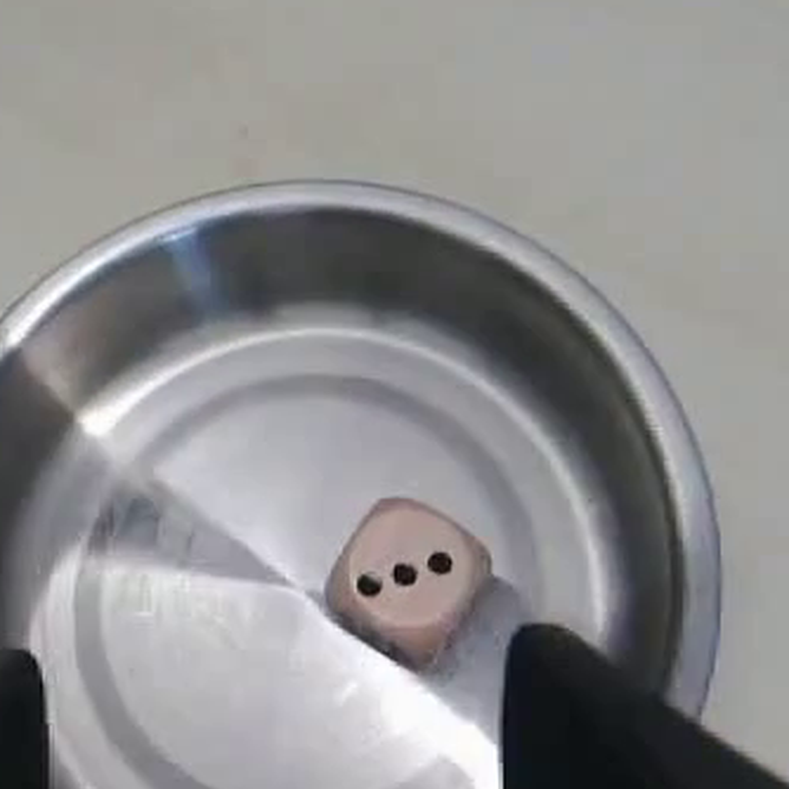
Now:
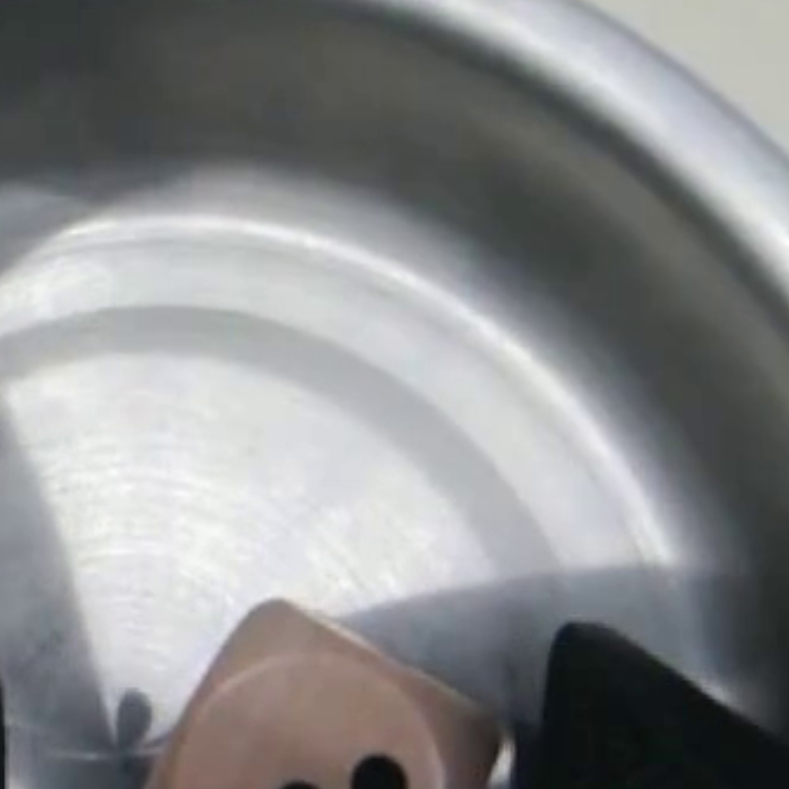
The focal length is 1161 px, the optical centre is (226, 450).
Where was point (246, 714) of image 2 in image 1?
[383, 534]
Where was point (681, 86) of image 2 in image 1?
[581, 290]
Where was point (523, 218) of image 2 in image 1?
[516, 342]
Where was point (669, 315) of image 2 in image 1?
[576, 384]
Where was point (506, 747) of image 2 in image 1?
[492, 593]
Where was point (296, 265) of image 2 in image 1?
[404, 361]
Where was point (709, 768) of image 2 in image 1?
on the gripper
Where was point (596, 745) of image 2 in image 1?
on the gripper
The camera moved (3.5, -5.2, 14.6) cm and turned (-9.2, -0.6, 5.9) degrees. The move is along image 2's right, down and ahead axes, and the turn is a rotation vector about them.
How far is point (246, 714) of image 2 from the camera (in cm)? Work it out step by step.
In image 1: (383, 534)
Lens distortion: small
Corrected for the turn = (383, 534) rotated by (9.2, 0.6, -5.9) degrees = (394, 330)
Disparity in y = 330 - 714 = -384 px
Pixels from centre = 330 - 450 = -120 px
Depth = (focal length × move down - pixels from centre × move ahead) / disparity = (1161 × (-5.2) - (-120) × 14.6) / (-384) = (-6037.2 - (-1752)) / (-384) = -4285.2 / (-384) = 11.2 cm
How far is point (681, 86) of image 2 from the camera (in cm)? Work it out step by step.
In image 1: (581, 290)
Lens distortion: small
Corrected for the turn = (581, 290) rotated by (9.2, 0.6, -5.9) degrees = (579, 55)
Disparity in x = 579 - 681 = -102 px
Pixels from centre = 579 - 226 = 353 px
Depth = (focal length × move right - pixels from centre × move ahead) / disparity = (1161 × 3.5 - 353 × 14.6) / (-102) = (4063.5 - 5153.8) / (-102) = -1090.3 / (-102) = 10.7 cm
